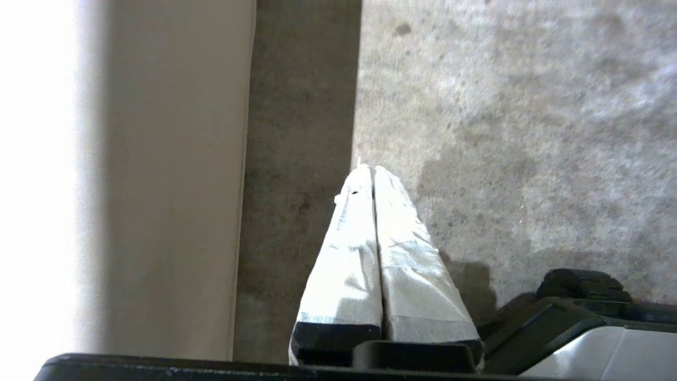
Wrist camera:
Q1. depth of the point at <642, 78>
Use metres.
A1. 0.536 m

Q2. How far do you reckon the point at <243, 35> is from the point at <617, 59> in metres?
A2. 0.575 m

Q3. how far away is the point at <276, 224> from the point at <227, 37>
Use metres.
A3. 0.333 m

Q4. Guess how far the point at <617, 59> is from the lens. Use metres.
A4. 0.537 m

